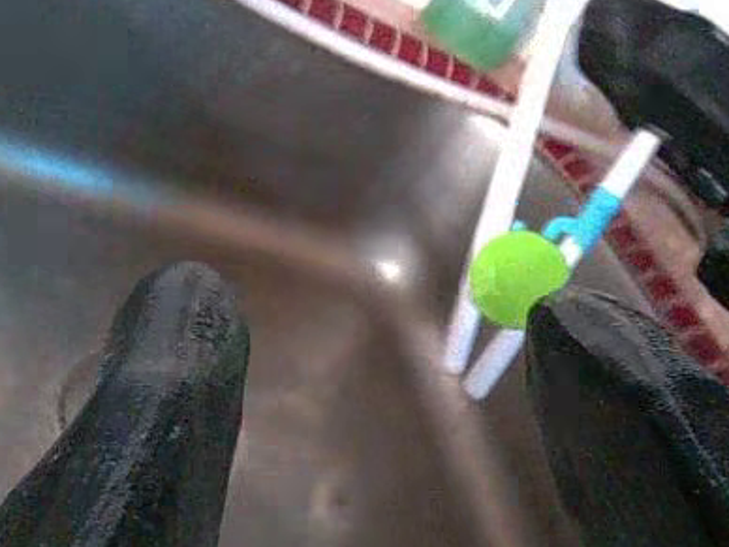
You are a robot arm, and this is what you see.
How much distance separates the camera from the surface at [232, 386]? 86 millimeters.
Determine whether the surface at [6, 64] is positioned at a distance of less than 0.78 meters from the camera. Yes.
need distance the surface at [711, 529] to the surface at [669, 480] 6 millimeters.
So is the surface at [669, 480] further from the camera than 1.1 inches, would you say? Yes.
